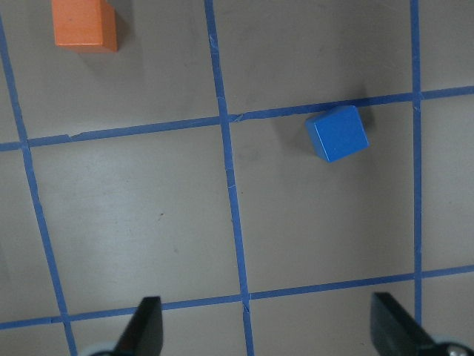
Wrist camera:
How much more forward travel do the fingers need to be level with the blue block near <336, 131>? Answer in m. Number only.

0.228

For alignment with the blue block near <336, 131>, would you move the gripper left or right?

right

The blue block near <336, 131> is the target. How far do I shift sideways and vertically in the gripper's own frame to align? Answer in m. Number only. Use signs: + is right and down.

[0.095, -0.084]

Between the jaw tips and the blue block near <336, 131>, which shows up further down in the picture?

the jaw tips

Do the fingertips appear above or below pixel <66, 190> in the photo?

below

